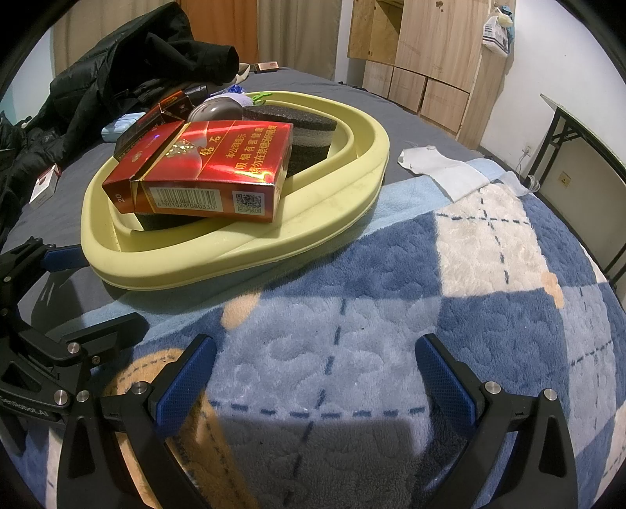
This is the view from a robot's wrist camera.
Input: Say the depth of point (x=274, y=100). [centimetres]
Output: 22.8 centimetres
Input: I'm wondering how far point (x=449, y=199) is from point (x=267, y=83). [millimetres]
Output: 450 millimetres
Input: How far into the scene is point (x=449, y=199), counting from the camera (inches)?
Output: 6.3 inches
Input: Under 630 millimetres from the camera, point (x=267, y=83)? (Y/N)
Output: Y
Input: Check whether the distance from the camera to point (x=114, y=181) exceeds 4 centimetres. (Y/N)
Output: Y
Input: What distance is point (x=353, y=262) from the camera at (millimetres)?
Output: 128 millimetres
